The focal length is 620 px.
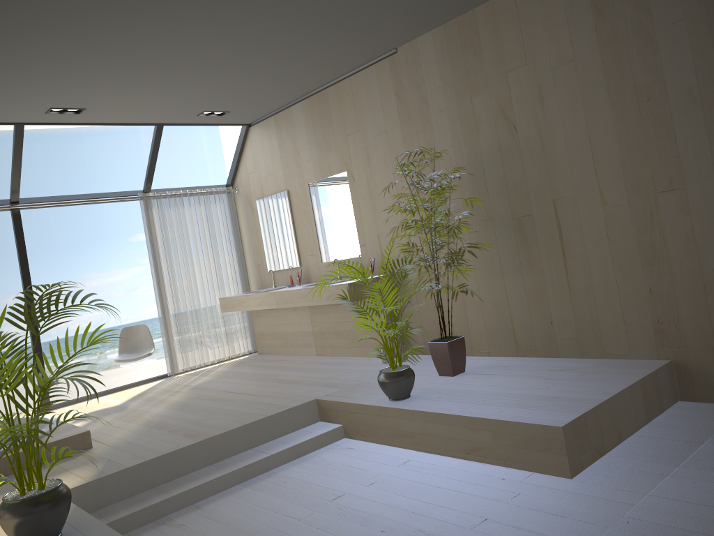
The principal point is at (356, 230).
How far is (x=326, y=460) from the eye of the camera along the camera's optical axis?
4.02 metres

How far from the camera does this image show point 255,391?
17.5ft

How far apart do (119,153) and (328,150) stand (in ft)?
39.9

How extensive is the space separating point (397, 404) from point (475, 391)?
0.52 meters

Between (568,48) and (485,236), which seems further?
(485,236)

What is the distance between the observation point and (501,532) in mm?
2683

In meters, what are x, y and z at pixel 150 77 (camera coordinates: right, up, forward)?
(-1.71, 1.27, 5.13)

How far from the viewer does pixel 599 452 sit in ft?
10.8

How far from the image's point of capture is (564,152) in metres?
4.40

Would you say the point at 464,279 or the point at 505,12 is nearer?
the point at 505,12

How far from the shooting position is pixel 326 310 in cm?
644

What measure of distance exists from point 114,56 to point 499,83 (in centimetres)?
289

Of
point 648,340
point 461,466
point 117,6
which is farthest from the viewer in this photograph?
point 648,340

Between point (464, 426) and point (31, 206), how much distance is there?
4.89 metres

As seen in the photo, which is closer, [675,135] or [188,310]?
[675,135]

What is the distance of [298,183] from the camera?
268 inches

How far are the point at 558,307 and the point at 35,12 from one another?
397 centimetres

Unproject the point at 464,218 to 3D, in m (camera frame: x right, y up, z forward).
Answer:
(0.86, 0.10, 4.94)

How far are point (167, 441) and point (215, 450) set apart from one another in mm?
353

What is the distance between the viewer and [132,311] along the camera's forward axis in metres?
16.5

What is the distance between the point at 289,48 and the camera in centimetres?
501

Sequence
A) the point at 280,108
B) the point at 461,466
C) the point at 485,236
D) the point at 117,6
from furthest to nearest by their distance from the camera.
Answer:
the point at 280,108
the point at 485,236
the point at 117,6
the point at 461,466

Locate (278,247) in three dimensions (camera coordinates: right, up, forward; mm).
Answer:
(-912, -191, 7178)
